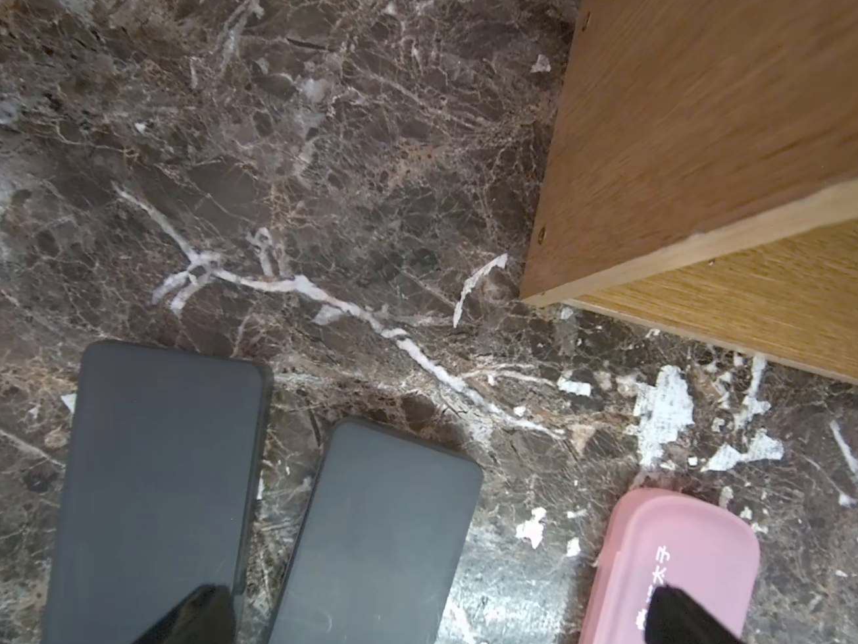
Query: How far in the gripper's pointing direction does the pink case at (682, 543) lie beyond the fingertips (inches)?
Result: 3.5 inches
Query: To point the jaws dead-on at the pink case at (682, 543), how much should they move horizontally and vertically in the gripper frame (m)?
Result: 0.117 meters right; 0.082 meters down
